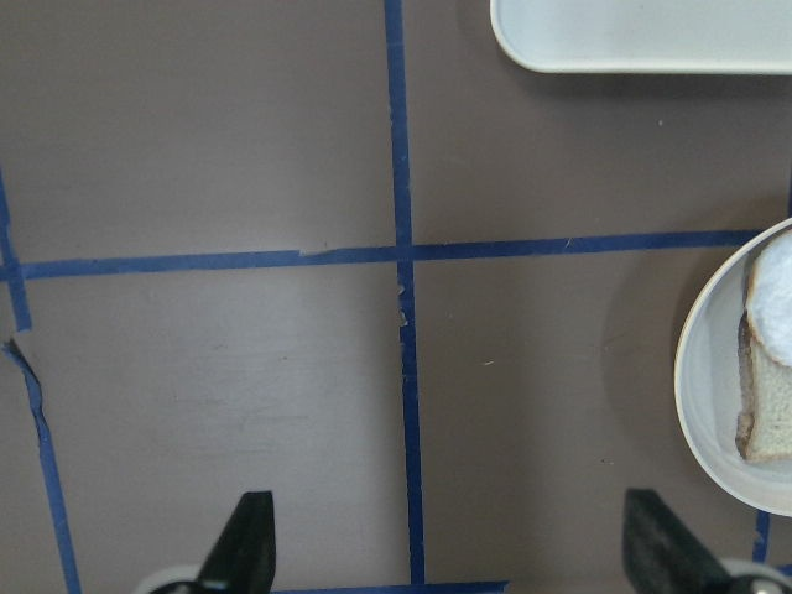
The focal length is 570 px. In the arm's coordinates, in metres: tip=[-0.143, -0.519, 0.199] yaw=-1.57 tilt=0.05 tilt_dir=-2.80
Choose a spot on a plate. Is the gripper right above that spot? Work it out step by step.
Plate: at (699, 396)
Spot straight below the gripper: (415, 337)
Error right in the picture ≈ 0.181 m
Error up in the picture ≈ -0.043 m
Picture right, in the arm's axes = (cos(yaw), sin(yaw)) = (cos(-1.57), sin(-1.57)) = (0.001, -1.000)
Picture up, in the arm's axes = (-sin(yaw), cos(yaw)) = (1.000, 0.001)
Move = error right × picture right + error up × picture up = 0.181 × (0.001, -1.000) + (-0.043) × (1.000, 0.001) = (-0.043, -0.181) m
New position = tip + move = (-0.143, -0.519) + (-0.043, -0.181) = (-0.186, -0.700) m
Length of the move = √((-0.043)² + (-0.181)²) = 0.186 m
Lined up (within 0.02 m)? 0.186 ≥ 0.02, so no
